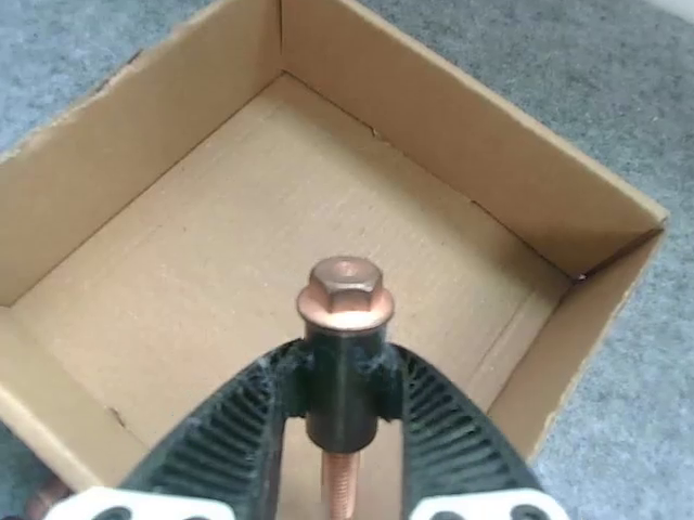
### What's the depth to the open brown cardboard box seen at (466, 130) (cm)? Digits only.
17.2

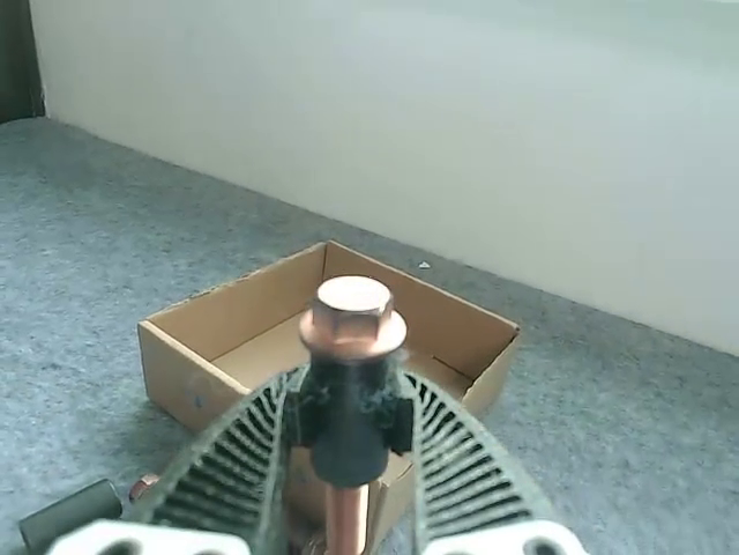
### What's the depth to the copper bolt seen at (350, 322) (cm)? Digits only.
9.2

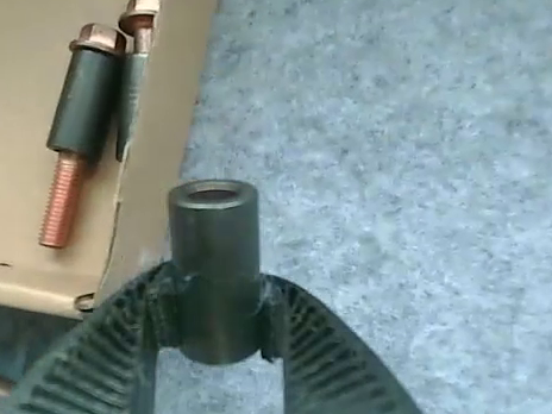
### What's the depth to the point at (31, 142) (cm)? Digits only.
18.7

